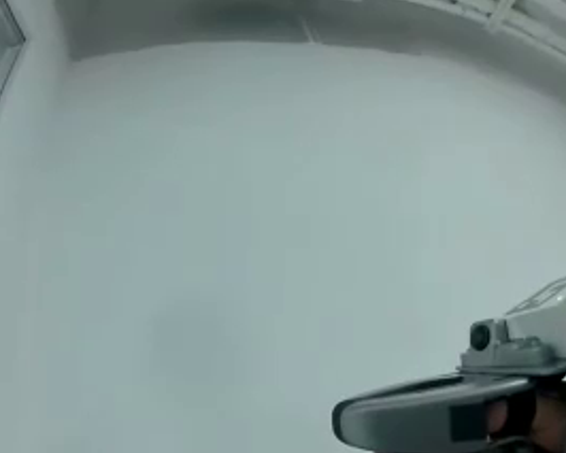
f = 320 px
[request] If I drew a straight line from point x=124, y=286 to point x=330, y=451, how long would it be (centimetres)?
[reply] 72.3
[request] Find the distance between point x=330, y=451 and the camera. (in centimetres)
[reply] 70.7
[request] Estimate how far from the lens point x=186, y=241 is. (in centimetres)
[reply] 89.7
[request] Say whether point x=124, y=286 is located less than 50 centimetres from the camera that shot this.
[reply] Nope.
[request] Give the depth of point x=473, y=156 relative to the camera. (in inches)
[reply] 51.6
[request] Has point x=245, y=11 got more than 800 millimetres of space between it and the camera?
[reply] Yep.
